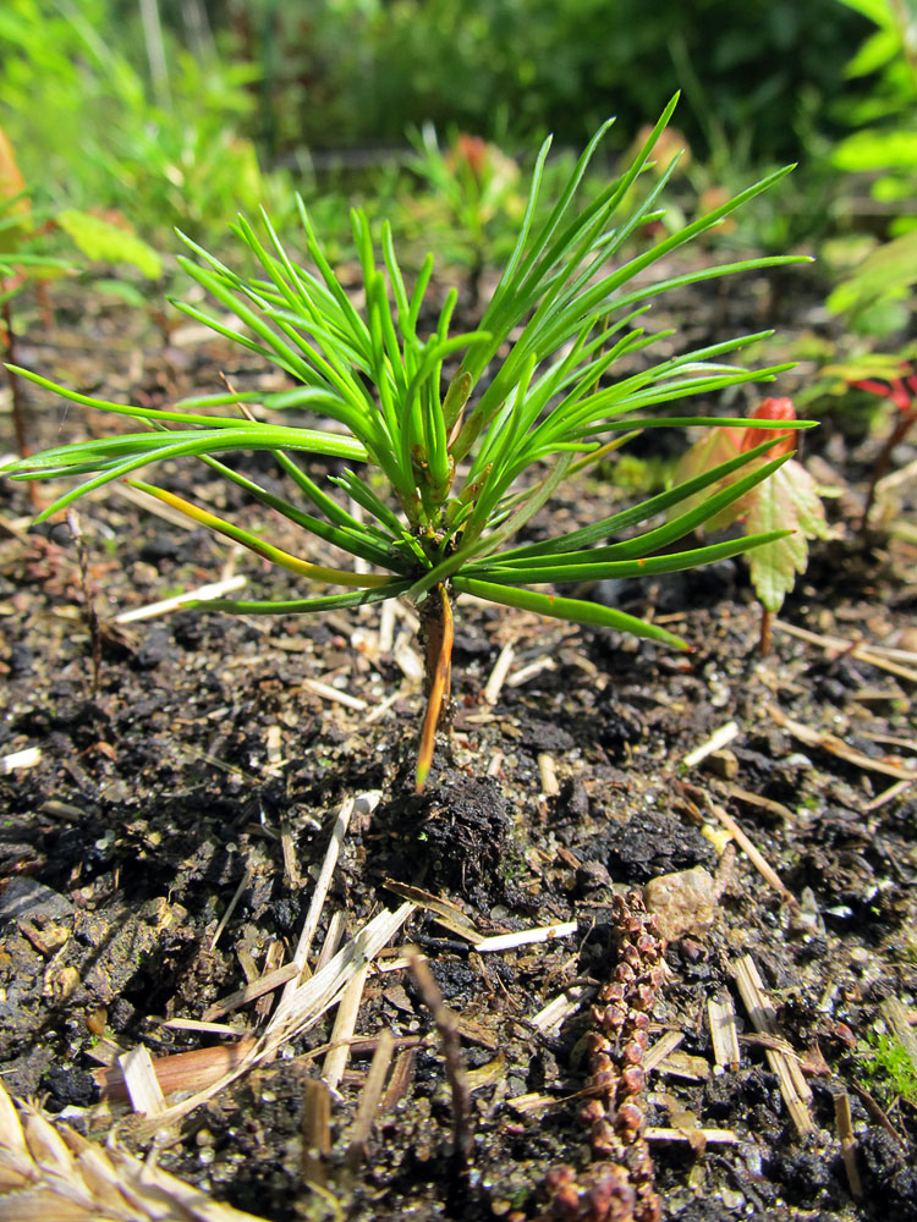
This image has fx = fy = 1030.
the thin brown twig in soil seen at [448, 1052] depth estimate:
83 millimetres
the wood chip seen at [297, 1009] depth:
103 millimetres
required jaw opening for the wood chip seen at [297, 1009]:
4 millimetres
